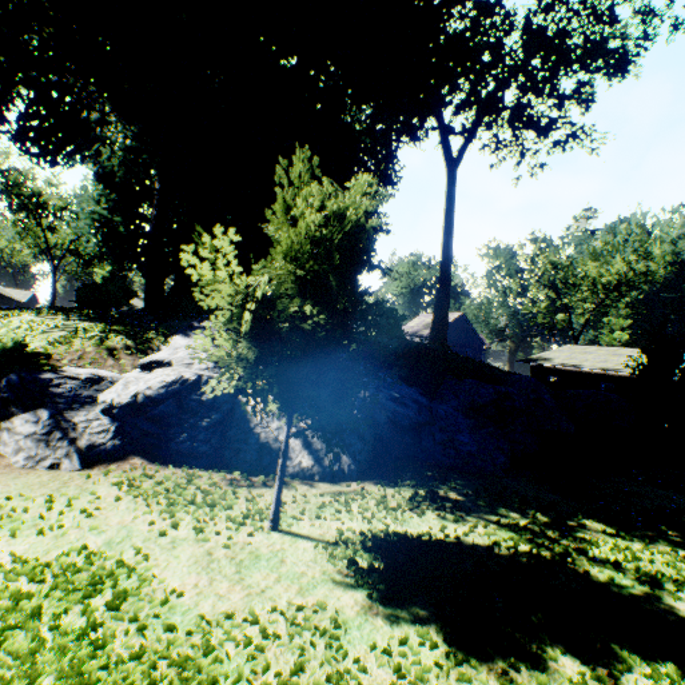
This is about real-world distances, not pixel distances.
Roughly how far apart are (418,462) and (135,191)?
112 ft

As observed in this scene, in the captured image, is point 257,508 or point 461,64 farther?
point 461,64

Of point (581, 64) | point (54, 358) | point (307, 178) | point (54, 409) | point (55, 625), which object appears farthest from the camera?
point (581, 64)

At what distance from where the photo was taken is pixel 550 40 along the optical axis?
18.2 meters

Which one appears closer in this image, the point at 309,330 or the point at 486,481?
the point at 309,330

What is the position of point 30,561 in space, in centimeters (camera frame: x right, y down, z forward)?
(-320, 226, 458)

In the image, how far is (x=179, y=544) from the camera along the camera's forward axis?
208 inches

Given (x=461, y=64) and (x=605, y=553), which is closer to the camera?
(x=605, y=553)

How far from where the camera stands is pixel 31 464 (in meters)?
7.33

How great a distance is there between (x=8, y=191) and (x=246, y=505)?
58326 millimetres

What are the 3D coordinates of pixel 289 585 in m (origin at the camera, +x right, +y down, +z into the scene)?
(-0.56, 2.63, 4.61)

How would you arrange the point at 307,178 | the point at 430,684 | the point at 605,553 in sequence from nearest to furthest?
the point at 430,684 → the point at 307,178 → the point at 605,553

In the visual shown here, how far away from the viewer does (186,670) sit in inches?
131

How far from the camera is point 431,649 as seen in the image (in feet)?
12.4

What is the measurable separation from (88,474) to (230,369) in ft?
13.1

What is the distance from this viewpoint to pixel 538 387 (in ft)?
52.9

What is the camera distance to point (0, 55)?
19493mm

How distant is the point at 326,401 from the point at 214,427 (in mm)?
3611

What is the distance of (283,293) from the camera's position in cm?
500

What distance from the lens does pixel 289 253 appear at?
499cm

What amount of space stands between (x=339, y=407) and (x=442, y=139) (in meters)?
17.6

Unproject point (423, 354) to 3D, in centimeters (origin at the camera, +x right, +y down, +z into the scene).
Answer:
(261, 39, 1339)

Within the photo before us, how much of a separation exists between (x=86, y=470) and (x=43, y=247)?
91847 millimetres
